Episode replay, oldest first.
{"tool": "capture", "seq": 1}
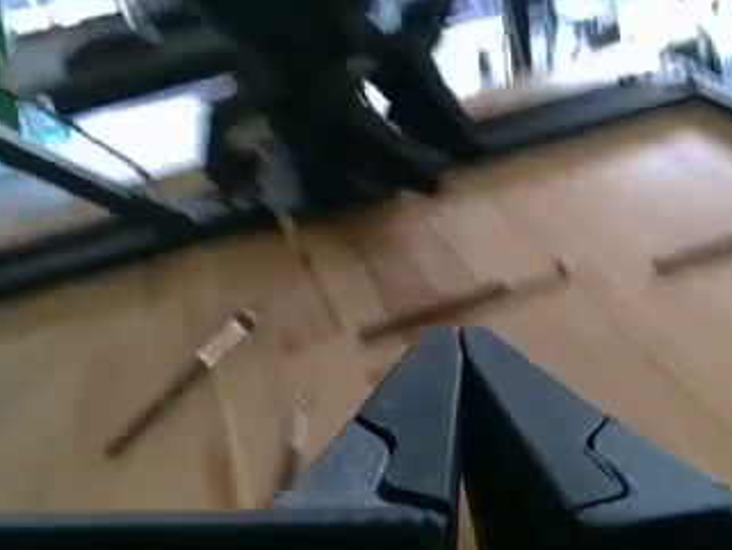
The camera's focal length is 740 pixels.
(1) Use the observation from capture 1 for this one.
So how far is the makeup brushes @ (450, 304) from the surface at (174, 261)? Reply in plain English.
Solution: In the real scene, the makeup brushes @ (450, 304) and the surface at (174, 261) are separated by 9.8 inches, point to point.
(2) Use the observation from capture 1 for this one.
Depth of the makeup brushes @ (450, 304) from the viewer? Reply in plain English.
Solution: The range from the camera to the makeup brushes @ (450, 304) is 19.8 inches.
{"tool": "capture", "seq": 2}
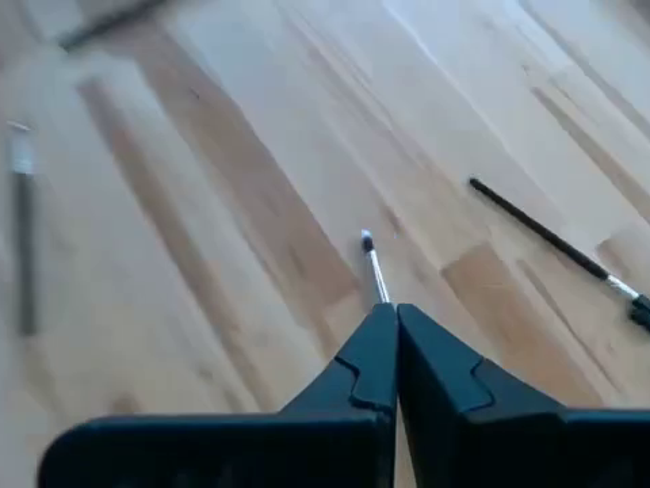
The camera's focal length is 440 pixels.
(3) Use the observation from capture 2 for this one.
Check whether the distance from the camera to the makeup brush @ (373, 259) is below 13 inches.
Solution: yes
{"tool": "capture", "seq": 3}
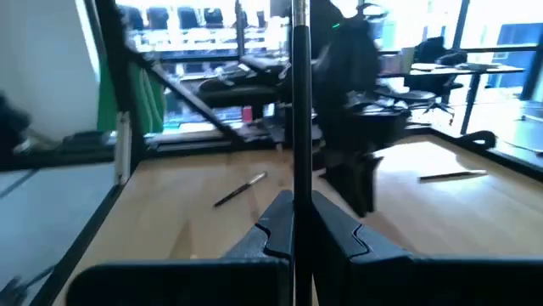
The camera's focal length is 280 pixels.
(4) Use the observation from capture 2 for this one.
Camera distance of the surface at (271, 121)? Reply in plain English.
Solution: In camera coordinates, the surface at (271, 121) has a depth of 11.9 inches.
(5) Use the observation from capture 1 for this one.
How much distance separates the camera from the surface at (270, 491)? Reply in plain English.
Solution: The surface at (270, 491) lies at roughly 15.7 inches from the camera.
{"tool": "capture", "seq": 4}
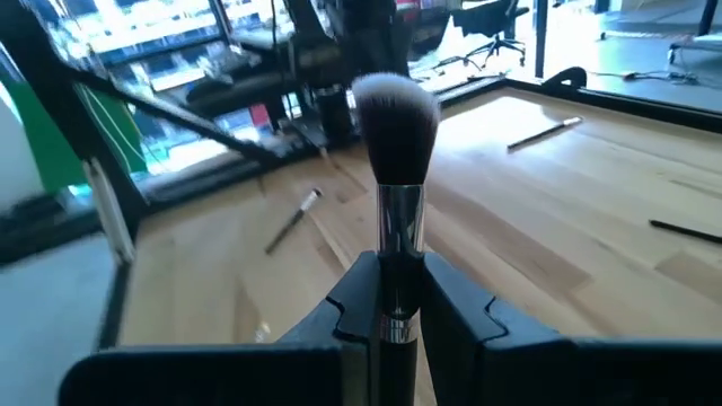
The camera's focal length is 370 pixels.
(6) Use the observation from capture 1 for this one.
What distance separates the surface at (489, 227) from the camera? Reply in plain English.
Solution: In camera coordinates, the surface at (489, 227) has a depth of 22.8 inches.
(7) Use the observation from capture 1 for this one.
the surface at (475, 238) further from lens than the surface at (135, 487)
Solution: yes
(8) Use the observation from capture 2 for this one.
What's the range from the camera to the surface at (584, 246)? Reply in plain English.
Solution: The surface at (584, 246) appears at a camera distance of 10.5 inches.
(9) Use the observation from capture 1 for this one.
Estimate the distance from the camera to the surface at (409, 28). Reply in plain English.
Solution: Looking through the camera, the surface at (409, 28) is about 15.4 inches away.
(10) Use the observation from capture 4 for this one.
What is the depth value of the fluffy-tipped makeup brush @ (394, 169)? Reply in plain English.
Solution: From where the picture was taken, the fluffy-tipped makeup brush @ (394, 169) is about 3.5 inches away.
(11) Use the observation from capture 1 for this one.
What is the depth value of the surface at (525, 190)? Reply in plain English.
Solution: The surface at (525, 190) sits 24.3 inches from the camera.
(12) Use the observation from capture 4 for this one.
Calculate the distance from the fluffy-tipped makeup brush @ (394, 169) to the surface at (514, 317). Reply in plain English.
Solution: In the real scene, the fluffy-tipped makeup brush @ (394, 169) and the surface at (514, 317) are separated by 1.7 inches, point to point.
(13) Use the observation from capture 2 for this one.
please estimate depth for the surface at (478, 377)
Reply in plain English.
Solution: The scene depth at the surface at (478, 377) is 2.6 inches.
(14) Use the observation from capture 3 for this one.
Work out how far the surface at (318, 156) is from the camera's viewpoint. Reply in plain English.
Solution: The distance from the camera to the surface at (318, 156) is 12.0 inches.
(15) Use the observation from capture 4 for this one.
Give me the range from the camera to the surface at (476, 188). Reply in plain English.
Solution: The surface at (476, 188) lies at roughly 18.2 inches from the camera.
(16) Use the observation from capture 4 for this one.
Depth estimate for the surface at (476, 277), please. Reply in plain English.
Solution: The scene depth at the surface at (476, 277) is 13.2 inches.
